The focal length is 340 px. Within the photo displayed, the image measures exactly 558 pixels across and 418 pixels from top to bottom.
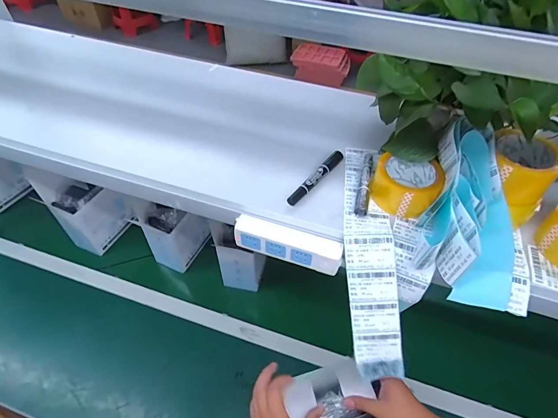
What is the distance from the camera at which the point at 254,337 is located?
87.7 cm

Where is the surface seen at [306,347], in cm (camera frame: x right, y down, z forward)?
(6.7, 33.8, 83.9)

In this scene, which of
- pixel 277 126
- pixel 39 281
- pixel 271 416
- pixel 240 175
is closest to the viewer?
pixel 271 416

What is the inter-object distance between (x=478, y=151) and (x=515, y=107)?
0.233 ft

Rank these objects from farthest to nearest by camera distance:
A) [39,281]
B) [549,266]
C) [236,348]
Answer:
[39,281], [236,348], [549,266]

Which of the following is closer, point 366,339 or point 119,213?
point 366,339

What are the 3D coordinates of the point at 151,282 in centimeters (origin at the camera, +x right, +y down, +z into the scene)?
(-41.4, 23.9, 114.6)

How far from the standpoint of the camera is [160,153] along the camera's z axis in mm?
726

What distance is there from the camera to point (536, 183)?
0.46 meters

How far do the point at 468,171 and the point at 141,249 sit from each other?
97.1cm

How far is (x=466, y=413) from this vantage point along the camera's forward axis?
75.6cm

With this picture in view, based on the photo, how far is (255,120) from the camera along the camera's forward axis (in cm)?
75.5

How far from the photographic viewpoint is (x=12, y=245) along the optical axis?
109.6cm

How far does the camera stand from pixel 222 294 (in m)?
1.15

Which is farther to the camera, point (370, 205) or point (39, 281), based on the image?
point (39, 281)

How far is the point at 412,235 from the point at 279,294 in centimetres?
66.4

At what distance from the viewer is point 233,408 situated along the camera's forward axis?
0.81 m

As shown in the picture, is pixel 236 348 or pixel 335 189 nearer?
pixel 335 189

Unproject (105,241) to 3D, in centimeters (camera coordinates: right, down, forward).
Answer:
(-51.4, 9.5, 105.3)

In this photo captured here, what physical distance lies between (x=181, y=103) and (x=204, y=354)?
1.973 feet

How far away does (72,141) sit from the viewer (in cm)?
74.4

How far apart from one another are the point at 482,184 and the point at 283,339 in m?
0.61

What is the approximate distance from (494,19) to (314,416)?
656 mm
